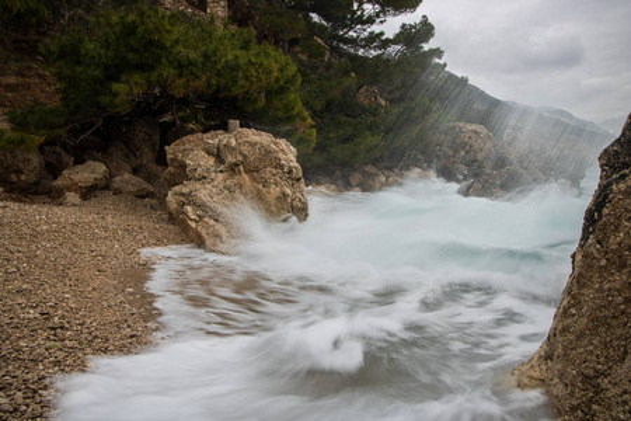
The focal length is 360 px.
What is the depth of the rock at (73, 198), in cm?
592.2
